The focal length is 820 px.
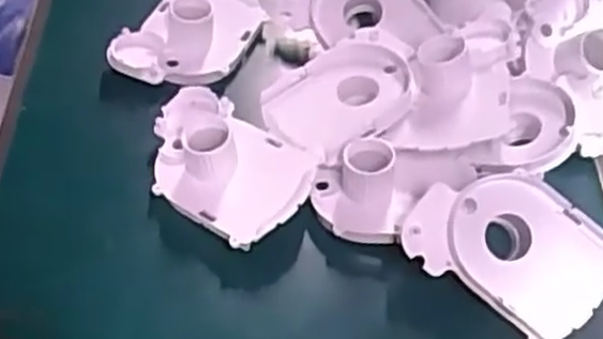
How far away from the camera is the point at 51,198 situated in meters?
0.437

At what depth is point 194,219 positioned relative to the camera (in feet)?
1.394

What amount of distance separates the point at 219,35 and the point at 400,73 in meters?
0.113

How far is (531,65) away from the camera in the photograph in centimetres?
47.7

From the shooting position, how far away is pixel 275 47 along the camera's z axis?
538 mm

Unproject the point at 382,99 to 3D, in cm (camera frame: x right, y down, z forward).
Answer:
(4.5, -3.8, 46.5)

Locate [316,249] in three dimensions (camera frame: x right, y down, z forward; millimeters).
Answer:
(8, 42, 430)

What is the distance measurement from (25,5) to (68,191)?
0.375m

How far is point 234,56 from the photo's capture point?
502 millimetres

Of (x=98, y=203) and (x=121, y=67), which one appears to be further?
(x=121, y=67)

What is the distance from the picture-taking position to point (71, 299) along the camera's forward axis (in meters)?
0.402

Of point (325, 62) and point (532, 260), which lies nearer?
point (532, 260)

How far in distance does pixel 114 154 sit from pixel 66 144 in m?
0.031

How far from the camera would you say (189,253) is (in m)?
0.425

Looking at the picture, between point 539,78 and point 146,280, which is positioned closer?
point 146,280

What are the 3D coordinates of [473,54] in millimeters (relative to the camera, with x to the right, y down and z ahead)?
(97, -65, 475)

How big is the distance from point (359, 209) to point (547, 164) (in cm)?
10.1

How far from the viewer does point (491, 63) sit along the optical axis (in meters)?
0.471

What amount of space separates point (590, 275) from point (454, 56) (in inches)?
5.34

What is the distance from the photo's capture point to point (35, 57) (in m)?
0.514

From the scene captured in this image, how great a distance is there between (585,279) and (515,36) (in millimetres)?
144
